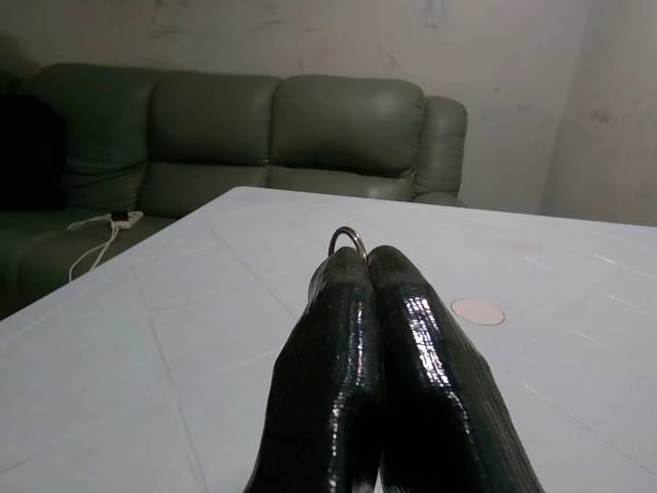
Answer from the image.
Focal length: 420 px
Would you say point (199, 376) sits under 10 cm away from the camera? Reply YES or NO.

NO

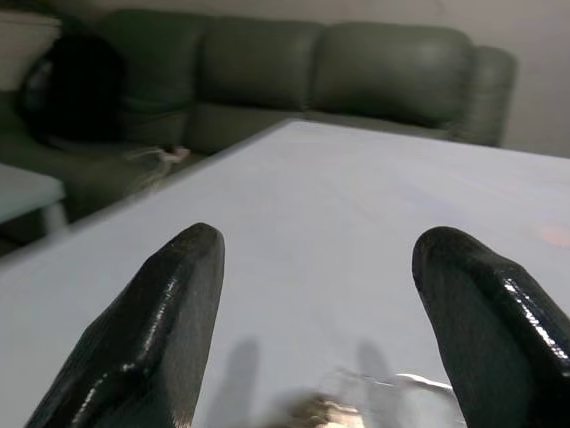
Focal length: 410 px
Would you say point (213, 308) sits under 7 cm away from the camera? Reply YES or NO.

NO

